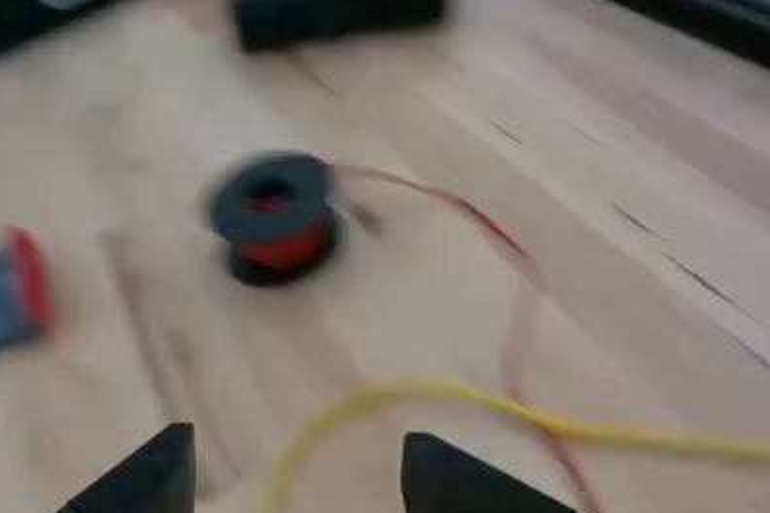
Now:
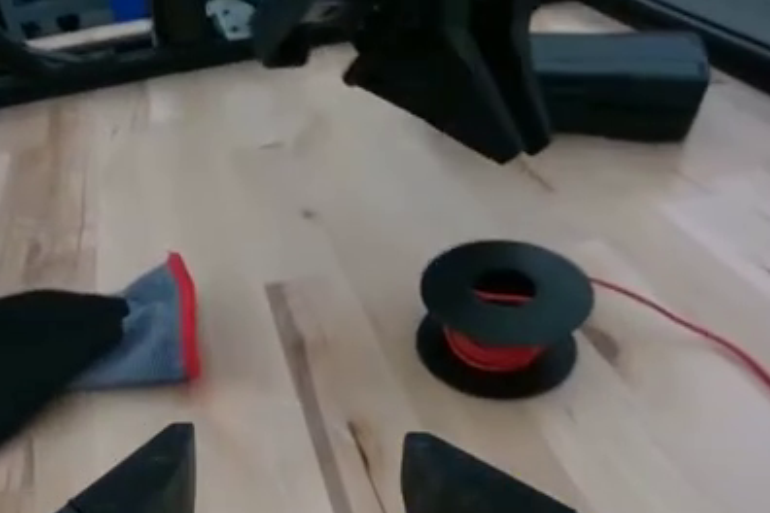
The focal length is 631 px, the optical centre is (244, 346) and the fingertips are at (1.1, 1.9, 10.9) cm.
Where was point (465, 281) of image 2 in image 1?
[239, 197]
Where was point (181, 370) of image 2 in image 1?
[32, 325]
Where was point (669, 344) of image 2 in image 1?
[420, 211]
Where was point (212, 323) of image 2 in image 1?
[58, 279]
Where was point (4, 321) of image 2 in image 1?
out of view
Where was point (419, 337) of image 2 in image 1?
[226, 249]
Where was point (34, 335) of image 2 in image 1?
out of view
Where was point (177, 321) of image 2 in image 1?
[24, 285]
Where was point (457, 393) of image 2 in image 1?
[255, 291]
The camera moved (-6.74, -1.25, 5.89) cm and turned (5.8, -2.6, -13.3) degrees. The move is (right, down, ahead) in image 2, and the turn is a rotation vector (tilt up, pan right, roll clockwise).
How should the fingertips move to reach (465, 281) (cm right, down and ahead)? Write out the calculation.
Match in image 1: (239, 197)
Lens distortion: small
With the camera's turn undone = (239, 197) rotated by (-5.8, 2.6, 13.3) degrees = (294, 268)
Disparity in x = 294 − 465 = -171 px
Pixels from centre = 294 − 244 = 50 px
Depth = (focal length × move right − pixels from centre × move ahead) ÷ disparity = (631 × (-6.74) − 50 × 5.89) ÷ (-171) = (-4252.94 − 294.5) ÷ (-171) = -4547.44 ÷ (-171) = 26.6 cm
Right of the camera = (x − centre x) × depth ÷ focal length = (465 − 244) × 26.6 ÷ 631 = 9.3 cm
Down from the camera = (y − centre y) × depth ÷ focal length = (281 − 346) × 26.6 ÷ 631 = -2.7 cm
Offset = (right, down, depth) − fingertips = (9.3, -2.7, 26.6) − (1.1, 1.9, 10.9) = (8.2, -4.6, 15.7) cm
If I closed now, would that point be between the fingertips? no
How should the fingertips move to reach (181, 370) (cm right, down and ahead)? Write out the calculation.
Match in image 1: (32, 325)
Lens distortion: small
With the camera's turn undone = (32, 325) rotated by (-5.8, 2.6, 13.3) degrees = (67, 344)
Disparity in x = 67 − 181 = -114 px
Pixels from centre = 67 − 244 = -177 px
Depth = (focal length × move right − pixels from centre × move ahead) ÷ disparity = (631 × (-6.74) − (-177) × 5.89) ÷ (-114) = (-4252.94 − (-1042.53)) ÷ (-114) = -3210.41 ÷ (-114) = 28.2 cm
Right of the camera = (x − centre x) × depth ÷ focal length = (181 − 244) × 28.2 ÷ 631 = -2.8 cm
Down from the camera = (y − centre y) × depth ÷ focal length = (370 − 346) × 28.2 ÷ 631 = 1.1 cm
Offset = (right, down, depth) − fingertips = (-2.8, 1.1, 28.2) − (1.1, 1.9, 10.9) = (-3.9, -0.8, 17.3) cm
If I closed now, would that point be between the fingertips? no
